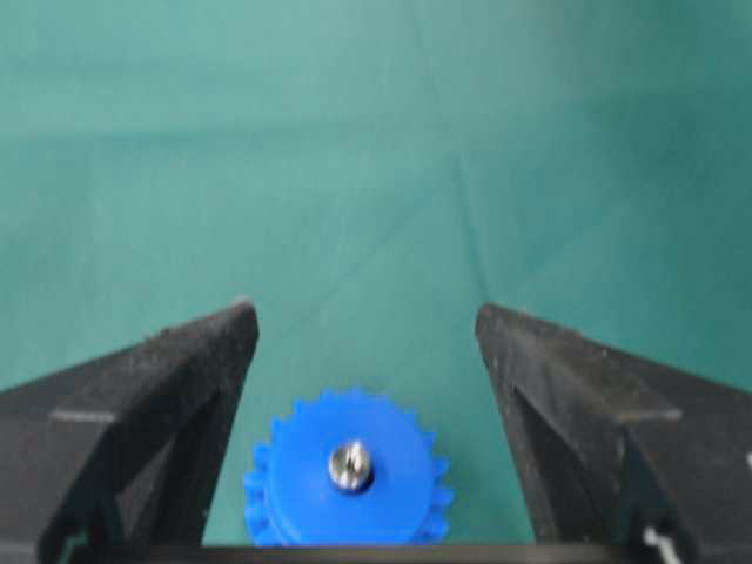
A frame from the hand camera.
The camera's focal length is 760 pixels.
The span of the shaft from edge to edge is 1.2 cm.
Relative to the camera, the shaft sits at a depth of 21.9 cm.
